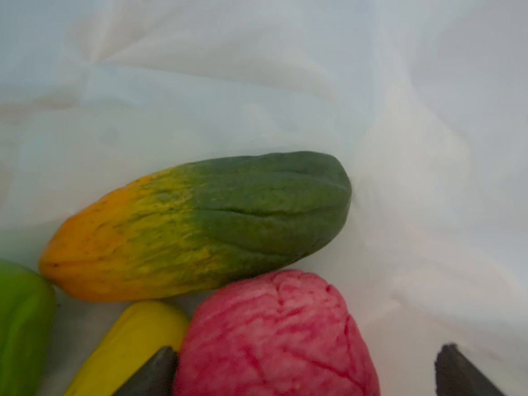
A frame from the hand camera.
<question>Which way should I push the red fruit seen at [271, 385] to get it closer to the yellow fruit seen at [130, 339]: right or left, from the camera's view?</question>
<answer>Left.</answer>
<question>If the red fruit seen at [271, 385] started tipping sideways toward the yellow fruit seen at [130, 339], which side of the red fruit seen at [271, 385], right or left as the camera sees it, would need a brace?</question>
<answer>Left.</answer>
